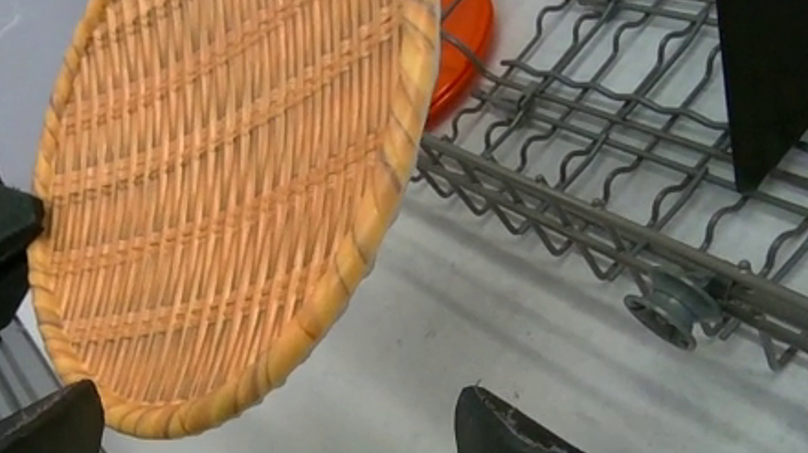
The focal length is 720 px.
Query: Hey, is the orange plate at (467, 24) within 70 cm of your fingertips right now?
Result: Yep
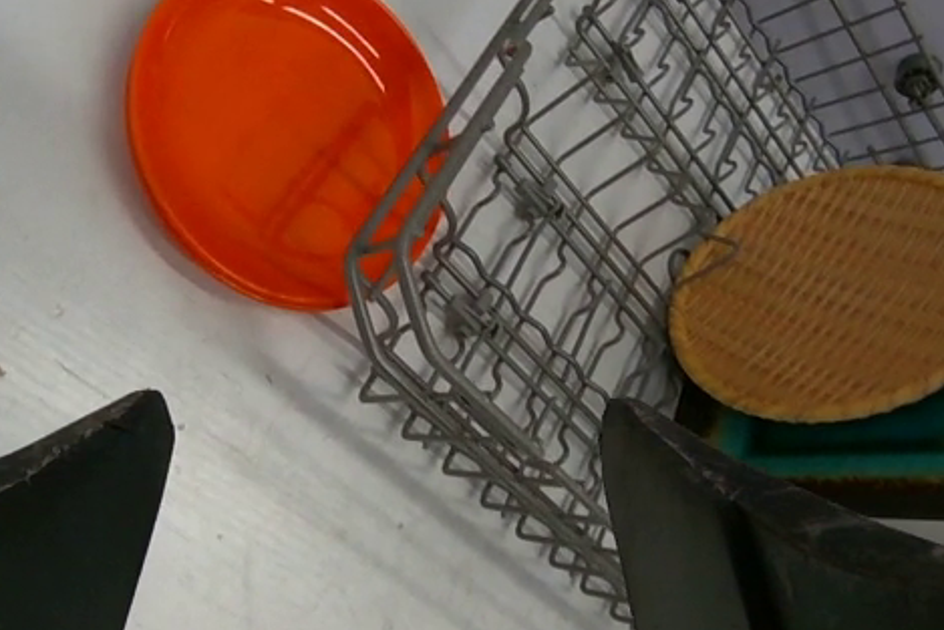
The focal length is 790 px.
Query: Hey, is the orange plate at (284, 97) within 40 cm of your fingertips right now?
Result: Yep
